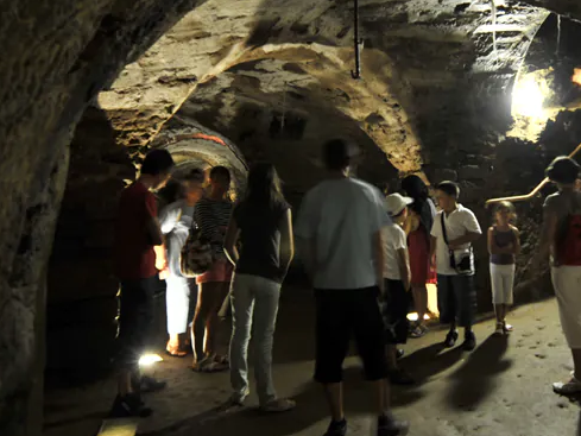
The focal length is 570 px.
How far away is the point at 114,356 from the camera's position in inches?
192

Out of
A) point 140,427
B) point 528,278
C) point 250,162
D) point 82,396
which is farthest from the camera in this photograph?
point 250,162

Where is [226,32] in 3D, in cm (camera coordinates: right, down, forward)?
(-52, -161, 497)

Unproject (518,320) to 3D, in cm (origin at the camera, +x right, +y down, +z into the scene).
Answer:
(229, 103, 544)

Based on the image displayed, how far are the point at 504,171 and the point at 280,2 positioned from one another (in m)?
3.27

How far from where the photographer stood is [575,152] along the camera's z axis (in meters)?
6.72

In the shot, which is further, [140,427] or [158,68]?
[158,68]

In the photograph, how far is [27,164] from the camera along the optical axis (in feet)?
6.43

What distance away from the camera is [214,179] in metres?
4.42

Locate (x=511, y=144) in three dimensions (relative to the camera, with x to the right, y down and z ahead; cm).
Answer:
(261, -87, 629)

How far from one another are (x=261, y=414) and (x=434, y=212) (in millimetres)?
2396

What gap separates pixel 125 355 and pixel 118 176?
1961mm

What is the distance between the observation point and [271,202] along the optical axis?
3.54 meters

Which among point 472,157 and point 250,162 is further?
point 250,162

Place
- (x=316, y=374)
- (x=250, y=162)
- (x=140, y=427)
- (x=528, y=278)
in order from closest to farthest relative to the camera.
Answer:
(x=316, y=374)
(x=140, y=427)
(x=528, y=278)
(x=250, y=162)

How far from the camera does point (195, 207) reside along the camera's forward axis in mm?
4589

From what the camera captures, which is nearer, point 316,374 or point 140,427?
point 316,374

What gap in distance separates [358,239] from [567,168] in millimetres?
1629

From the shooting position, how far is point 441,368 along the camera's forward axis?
167 inches

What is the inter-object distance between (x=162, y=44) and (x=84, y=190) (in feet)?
4.53

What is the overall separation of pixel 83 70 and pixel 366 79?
180 inches

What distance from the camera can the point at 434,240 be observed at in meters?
5.03

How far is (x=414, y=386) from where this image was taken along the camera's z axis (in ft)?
12.9
